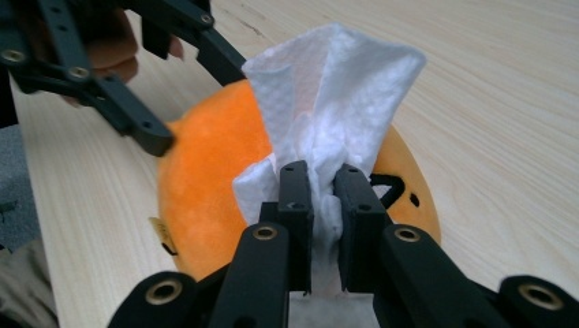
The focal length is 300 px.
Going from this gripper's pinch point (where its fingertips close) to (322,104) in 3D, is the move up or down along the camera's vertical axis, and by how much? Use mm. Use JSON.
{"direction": "up", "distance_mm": 29}

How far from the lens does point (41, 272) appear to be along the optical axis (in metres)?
0.28

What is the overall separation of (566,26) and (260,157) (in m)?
0.38

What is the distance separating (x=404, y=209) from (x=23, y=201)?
1348mm

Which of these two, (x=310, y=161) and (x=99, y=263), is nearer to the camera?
(x=310, y=161)

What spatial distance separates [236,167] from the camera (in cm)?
10.9

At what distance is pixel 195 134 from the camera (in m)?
0.12

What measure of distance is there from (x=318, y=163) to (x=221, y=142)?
0.137 feet

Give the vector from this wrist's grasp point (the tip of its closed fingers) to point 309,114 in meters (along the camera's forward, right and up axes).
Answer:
(0.002, -0.001, 0.026)

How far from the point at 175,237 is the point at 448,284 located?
0.307 feet

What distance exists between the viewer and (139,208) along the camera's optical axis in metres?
0.21

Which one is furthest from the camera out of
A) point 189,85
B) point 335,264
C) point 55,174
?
point 189,85

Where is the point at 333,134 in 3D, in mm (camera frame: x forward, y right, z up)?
(112, 17, 11)

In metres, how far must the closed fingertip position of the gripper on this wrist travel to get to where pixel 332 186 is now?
0.02

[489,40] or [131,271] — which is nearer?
[131,271]

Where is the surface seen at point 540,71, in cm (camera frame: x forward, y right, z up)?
(26.7, 22.7, 8.4)

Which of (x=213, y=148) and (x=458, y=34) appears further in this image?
(x=458, y=34)

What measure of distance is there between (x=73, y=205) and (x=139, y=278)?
0.09 meters

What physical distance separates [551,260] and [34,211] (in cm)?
132.3

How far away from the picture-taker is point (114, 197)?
222 millimetres

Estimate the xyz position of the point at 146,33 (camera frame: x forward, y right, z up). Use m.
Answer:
(0.188, -0.091, 0.083)

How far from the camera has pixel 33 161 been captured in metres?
0.25

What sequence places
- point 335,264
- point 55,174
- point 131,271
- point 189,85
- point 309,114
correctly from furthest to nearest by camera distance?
point 189,85
point 55,174
point 131,271
point 309,114
point 335,264

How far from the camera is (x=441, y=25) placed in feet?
1.08

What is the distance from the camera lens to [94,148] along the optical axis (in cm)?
25.6

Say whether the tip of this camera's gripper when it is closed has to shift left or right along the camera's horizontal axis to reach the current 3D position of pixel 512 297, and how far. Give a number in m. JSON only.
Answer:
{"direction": "right", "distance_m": 0.031}

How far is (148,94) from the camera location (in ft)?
0.97
